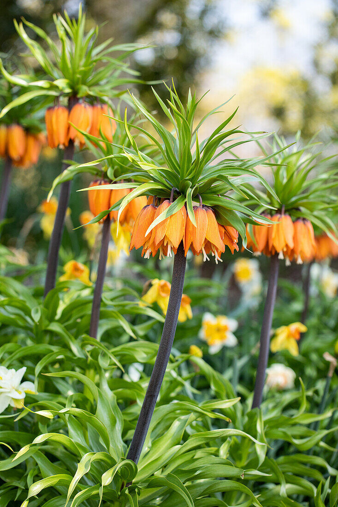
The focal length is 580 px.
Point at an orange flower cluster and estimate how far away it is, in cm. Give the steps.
Pixel: (181, 232)
Endpoints: (133, 229), (237, 237)
Size in the image = sqrt((237 - 133)^2 + (237 - 229)^2) = 104 px
Physical size: about 10.4 cm
Distance from the camera = focal length * physical size / size in the image = 580 * 10.4 / 104 = 58.0 cm
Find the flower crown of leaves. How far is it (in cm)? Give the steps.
Pixel: (192, 162)
Endpoints: (116, 118), (269, 221)
Size in the image = sqrt((269 - 116)^2 + (221 - 118)^2) = 184 px
Physical size: about 18.5 cm
Distance from the camera = focal length * physical size / size in the image = 580 * 18.5 / 184 = 58.3 cm
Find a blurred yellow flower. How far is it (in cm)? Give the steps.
Pixel: (163, 298)
Endpoints: (150, 288), (192, 314)
Size in the image = sqrt((192 - 150)^2 + (314 - 288)^2) = 49 px
Physical size: about 7.5 cm
Distance from the camera = focal length * physical size / size in the image = 580 * 7.5 / 49 = 88.8 cm
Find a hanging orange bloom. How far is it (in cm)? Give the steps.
Pixel: (168, 231)
Endpoints: (160, 258), (183, 204)
Size in the image = sqrt((183 - 160)^2 + (258 - 204)^2) = 59 px
Physical size: about 5.7 cm
Distance from the camera = focal length * physical size / size in the image = 580 * 5.7 / 59 = 56.0 cm
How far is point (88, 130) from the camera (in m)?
0.82
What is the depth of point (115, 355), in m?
0.79
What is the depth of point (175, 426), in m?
0.69
